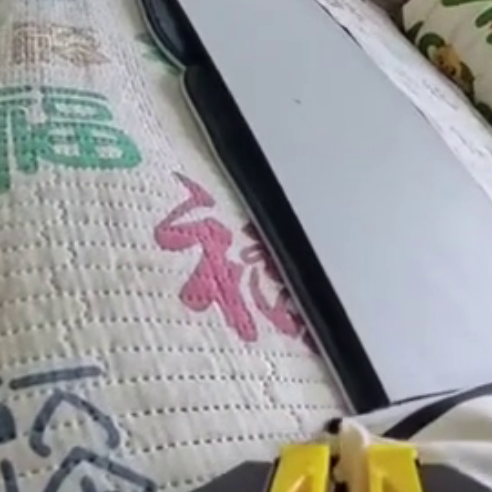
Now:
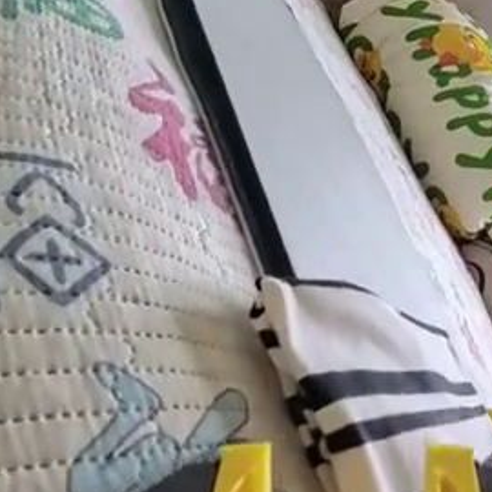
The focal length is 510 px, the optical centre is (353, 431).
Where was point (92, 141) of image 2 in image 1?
[116, 323]
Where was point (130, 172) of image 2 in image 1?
[167, 344]
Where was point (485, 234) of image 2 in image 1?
out of view
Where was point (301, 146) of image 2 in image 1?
[379, 205]
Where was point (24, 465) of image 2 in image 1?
out of view
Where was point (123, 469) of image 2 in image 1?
out of view
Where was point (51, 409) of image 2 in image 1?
out of view
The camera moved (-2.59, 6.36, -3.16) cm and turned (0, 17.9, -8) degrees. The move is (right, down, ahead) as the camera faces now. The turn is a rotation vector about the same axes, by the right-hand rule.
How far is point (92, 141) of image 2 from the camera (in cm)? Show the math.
Same point in image 1: (116, 323)
Lens distortion: too large to triangulate
Depth ≈ 17.7 cm
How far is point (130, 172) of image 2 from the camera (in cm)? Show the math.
Same point in image 1: (167, 344)
Lens distortion: too large to triangulate
Depth ≈ 19.1 cm
